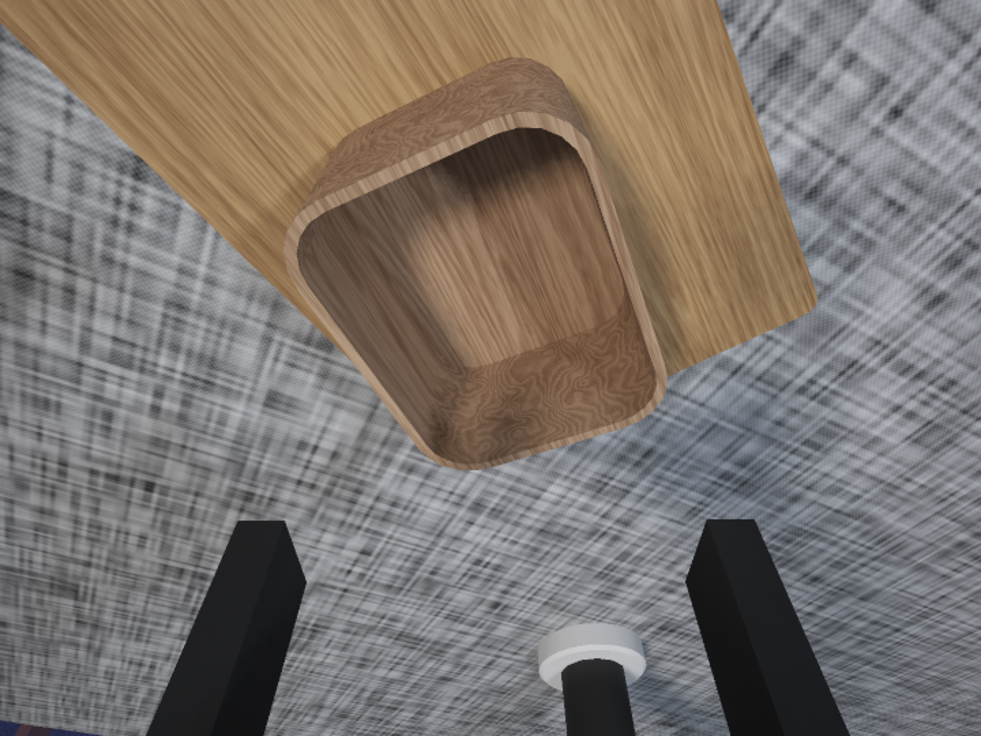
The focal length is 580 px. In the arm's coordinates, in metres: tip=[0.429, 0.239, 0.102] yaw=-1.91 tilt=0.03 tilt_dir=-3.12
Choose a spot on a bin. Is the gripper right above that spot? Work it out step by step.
Bin: pixel (481, 271)
Going straight down, the gripper lands at: (489, 237)
Gap right in the picture ≈ -0.004 m
Gap up in the picture ≈ -0.017 m
Picture right, in the arm's axes = (cos(yaw), sin(yaw)) = (cos(-1.91), sin(-1.91)) = (-0.333, -0.943)
Picture up, in the arm's axes = (-sin(yaw), cos(yaw)) = (0.943, -0.333)
Move = gap right * picture right + gap up * picture up = -0.004 * (-0.333, -0.943) + (-0.017) * (0.943, -0.333) = (-0.015, 0.009) m
Target = tip + move = (0.429, 0.239) + (-0.015, 0.009) = (0.414, 0.248) m
Distance to move = sqrt((-0.015)^2 + 0.009^2) = 0.017 m
Lined up (within 0.02 m)? 0.017 < 0.02, so yes
